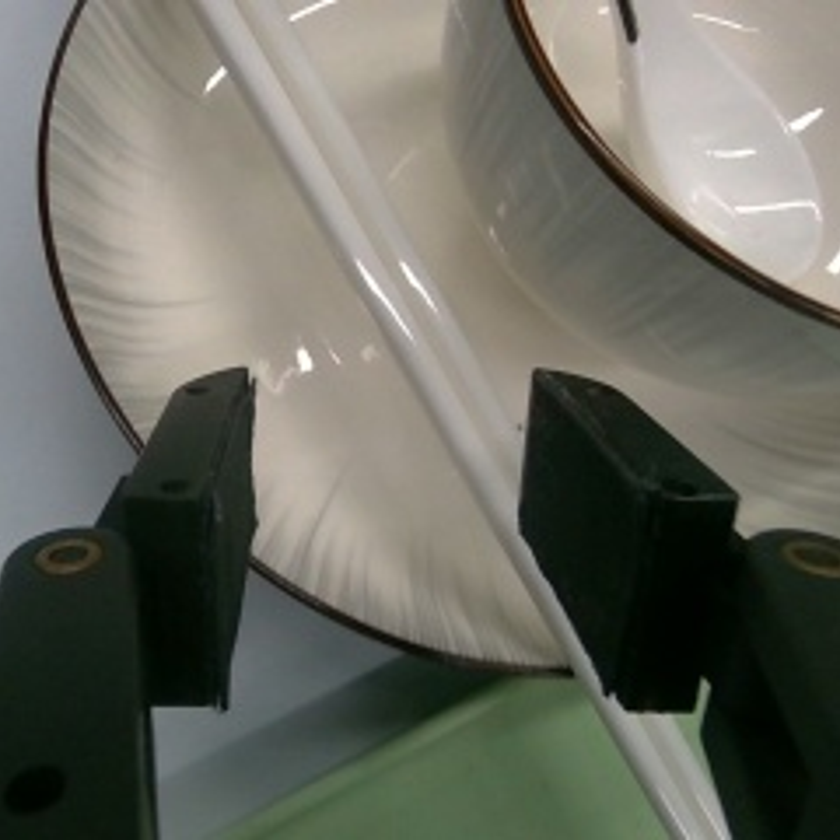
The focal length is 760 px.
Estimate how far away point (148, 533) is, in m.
0.074
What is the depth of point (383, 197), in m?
0.163
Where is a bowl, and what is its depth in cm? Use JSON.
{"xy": [761, 169], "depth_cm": 15.2}
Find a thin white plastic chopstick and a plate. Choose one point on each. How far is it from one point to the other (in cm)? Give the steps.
Thin white plastic chopstick: at (477, 428), depth: about 15.0 cm
Plate: at (197, 274), depth: about 15.3 cm
Gap across the image: about 6.4 cm
Depth gap = 15.3 - 15.0 = 0.3 cm
Total distance = sqrt(gap across the image^2 + depth gap^2) = sqrt(6.4^2 + 0.3^2) = 6.4 cm
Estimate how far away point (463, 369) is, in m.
0.155
